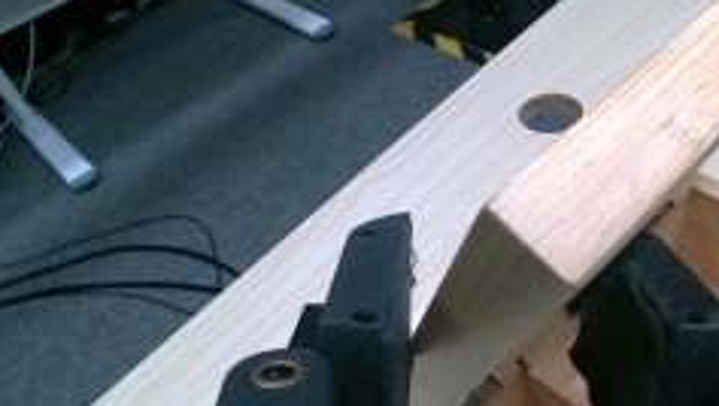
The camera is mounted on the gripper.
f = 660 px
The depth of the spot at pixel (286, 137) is 5 feet.
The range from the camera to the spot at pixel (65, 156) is 6 feet.
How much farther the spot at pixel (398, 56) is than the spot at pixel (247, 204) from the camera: 1 foot.
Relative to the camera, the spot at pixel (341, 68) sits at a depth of 6 feet.
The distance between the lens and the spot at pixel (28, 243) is 5 feet.
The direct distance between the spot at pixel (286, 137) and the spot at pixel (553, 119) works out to 4 feet.
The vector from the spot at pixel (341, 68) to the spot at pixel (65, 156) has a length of 2 feet.
